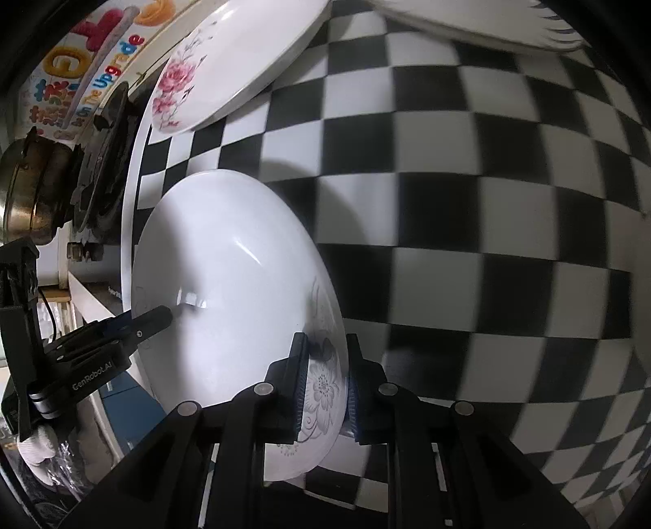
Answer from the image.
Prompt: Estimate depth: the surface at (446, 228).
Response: about 116 mm

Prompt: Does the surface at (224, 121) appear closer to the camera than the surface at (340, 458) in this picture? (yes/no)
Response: no

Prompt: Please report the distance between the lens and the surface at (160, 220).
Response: about 149 mm

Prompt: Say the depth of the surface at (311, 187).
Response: about 142 mm

